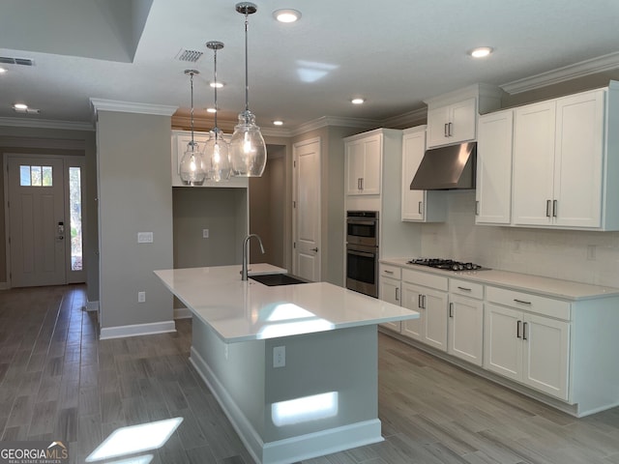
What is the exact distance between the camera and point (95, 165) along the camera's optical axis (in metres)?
6.54

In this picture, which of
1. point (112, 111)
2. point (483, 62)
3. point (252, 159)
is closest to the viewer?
point (252, 159)

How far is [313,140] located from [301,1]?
140 inches

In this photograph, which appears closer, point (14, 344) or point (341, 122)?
point (14, 344)

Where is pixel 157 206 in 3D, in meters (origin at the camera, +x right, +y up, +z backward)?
(-1.77, 0.30, -5.33)

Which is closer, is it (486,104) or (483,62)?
(483,62)

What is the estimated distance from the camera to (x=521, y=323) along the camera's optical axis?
3523 mm

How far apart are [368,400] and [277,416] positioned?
24.4 inches

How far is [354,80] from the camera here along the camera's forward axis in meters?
4.09

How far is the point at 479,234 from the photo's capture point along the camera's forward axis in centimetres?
462

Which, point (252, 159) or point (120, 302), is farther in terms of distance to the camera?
point (120, 302)

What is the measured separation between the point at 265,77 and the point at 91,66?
1.41 metres

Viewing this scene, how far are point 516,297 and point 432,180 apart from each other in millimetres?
1455

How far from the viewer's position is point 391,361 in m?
4.43

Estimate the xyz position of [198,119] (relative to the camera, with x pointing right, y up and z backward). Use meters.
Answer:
(-1.46, 1.49, -6.05)

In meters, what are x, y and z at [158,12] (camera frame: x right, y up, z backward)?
(-0.87, 1.27, -2.65)

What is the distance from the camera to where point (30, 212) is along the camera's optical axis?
321 inches

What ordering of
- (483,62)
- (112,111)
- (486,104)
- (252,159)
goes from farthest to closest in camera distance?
(112,111) → (486,104) → (483,62) → (252,159)

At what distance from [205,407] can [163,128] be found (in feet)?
10.8

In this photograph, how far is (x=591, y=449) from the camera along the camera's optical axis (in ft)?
9.24

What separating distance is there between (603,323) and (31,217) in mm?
8652

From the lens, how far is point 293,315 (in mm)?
2570

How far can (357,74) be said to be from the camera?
391 cm
